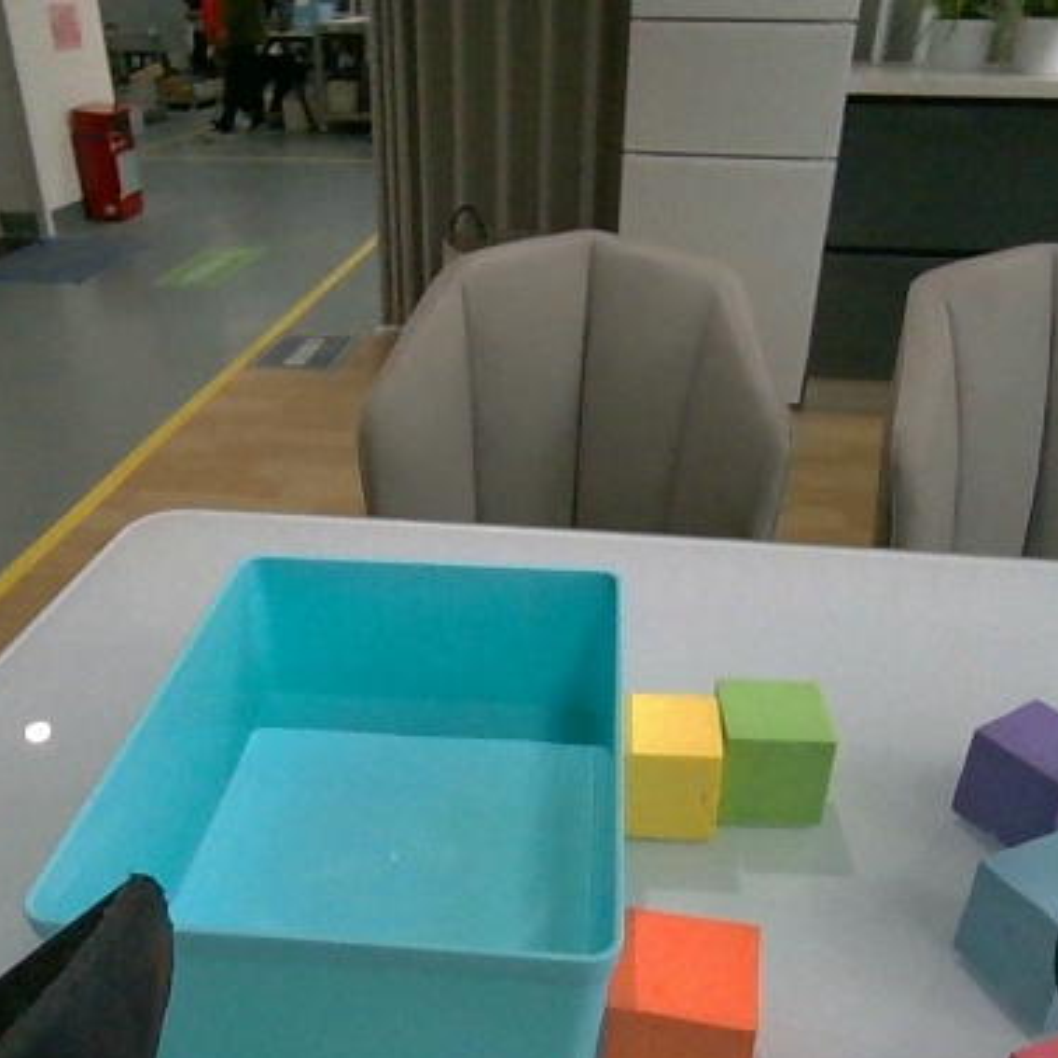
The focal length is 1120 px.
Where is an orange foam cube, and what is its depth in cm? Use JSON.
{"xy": [684, 1000], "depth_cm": 45.3}
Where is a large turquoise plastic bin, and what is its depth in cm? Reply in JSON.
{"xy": [368, 790], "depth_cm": 66.3}
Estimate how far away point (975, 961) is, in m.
0.543
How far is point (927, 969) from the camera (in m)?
0.550
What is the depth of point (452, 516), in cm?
116.7
